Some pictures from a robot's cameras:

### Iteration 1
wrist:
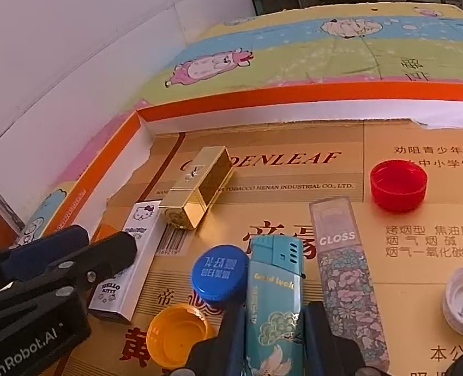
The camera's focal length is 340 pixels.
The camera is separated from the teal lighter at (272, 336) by 0.109 m.
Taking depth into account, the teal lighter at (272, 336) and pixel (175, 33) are 0.565 m apart.

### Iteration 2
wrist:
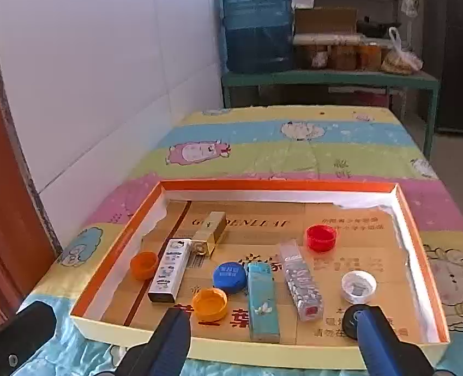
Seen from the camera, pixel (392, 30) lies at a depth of 1.040 m.
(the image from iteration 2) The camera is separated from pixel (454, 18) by 1.541 m.
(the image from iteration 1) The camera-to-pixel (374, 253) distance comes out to 0.142 m.
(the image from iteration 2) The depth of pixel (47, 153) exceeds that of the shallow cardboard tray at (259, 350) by 0.167 m.
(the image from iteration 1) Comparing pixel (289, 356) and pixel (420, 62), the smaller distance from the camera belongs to pixel (289, 356).
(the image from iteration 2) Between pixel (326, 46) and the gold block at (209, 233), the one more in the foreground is the gold block at (209, 233).
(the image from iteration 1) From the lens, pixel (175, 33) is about 0.551 m away.
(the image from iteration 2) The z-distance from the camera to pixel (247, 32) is 1.158 m.
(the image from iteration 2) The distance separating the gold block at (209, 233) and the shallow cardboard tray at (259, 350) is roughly 0.151 m.
